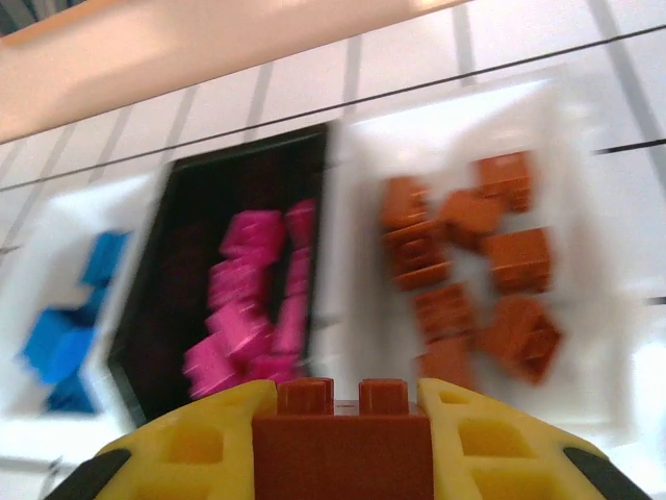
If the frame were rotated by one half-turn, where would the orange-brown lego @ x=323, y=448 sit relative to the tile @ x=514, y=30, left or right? right
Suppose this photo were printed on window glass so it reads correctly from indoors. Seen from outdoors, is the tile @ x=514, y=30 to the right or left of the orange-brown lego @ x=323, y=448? left
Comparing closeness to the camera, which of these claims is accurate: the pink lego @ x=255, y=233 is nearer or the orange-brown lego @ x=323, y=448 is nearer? the orange-brown lego is nearer
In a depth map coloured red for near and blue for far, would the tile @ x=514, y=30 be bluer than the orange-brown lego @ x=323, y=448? yes
